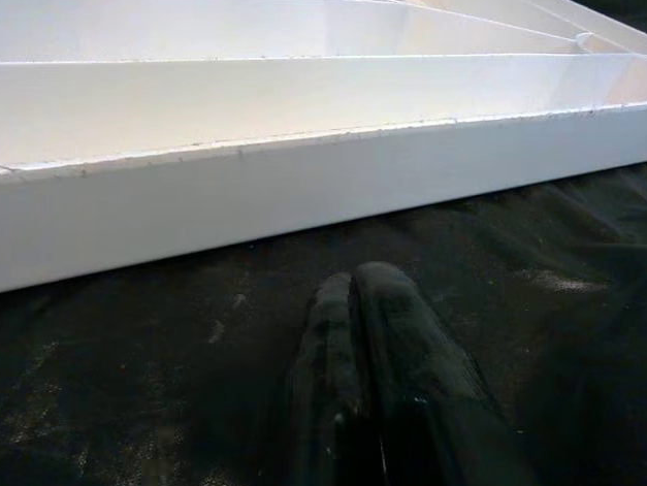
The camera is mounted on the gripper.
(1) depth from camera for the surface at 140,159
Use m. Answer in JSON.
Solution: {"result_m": 0.091}
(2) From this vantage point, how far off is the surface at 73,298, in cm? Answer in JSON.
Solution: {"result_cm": 11.1}
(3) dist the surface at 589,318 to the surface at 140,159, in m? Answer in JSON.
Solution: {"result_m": 0.142}
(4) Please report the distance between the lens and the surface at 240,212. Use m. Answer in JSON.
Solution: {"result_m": 0.115}
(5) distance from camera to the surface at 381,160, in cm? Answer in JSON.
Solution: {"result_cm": 12.8}
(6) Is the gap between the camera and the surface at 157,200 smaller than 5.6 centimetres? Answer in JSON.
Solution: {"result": false}
